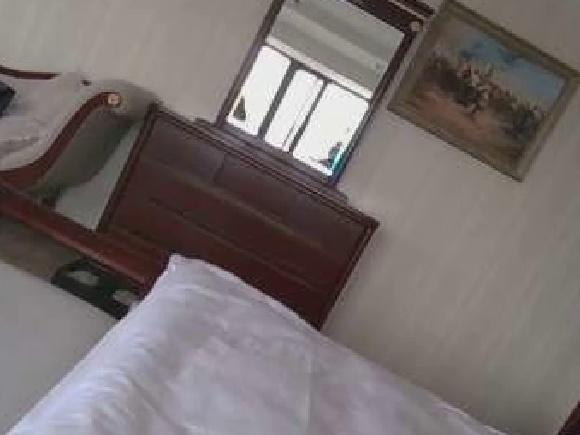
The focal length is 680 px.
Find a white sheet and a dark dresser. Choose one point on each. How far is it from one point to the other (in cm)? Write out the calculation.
White sheet: pixel (290, 432), depth ≈ 99.8 cm
Dark dresser: pixel (199, 192), depth ≈ 307.5 cm
Offset across the image ≈ 84.7 cm
Depth offset = 307.5 - 99.8 = 207.7 cm
Total distance = sqrt(offset across the image^2 + depth offset^2) = sqrt(84.7^2 + 207.7^2) = 224.3 cm
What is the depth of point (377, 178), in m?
3.536
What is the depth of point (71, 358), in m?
1.302
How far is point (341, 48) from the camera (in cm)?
334.2
